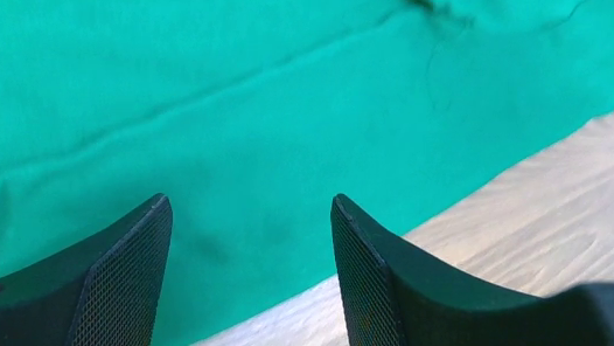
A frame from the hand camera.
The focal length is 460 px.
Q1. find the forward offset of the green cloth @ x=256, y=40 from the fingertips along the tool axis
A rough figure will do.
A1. 10 cm.

